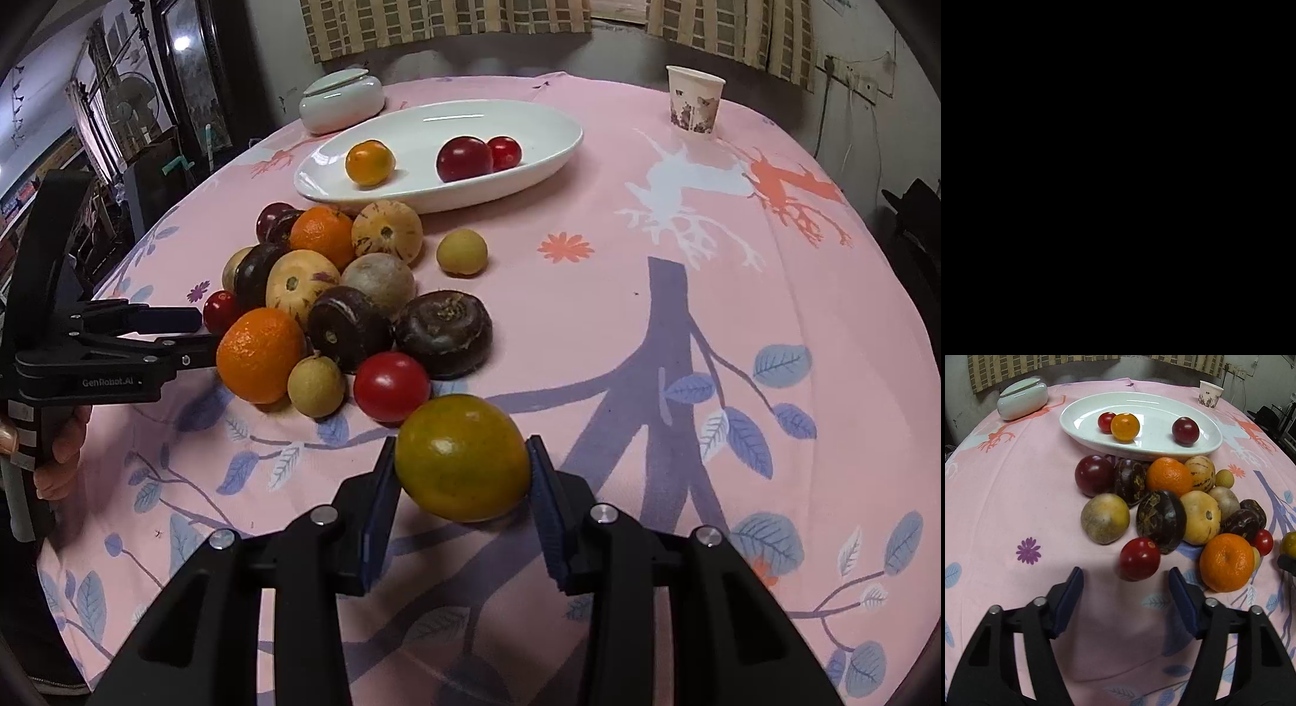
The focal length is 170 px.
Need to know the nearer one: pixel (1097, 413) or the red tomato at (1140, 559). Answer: the red tomato at (1140, 559)
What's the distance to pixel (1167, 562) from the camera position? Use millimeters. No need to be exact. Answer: about 132 millimeters
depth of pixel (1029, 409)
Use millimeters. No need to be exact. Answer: about 266 millimeters
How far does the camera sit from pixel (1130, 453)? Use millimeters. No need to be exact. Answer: about 157 millimeters
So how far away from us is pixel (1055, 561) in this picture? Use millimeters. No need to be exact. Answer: about 129 millimeters
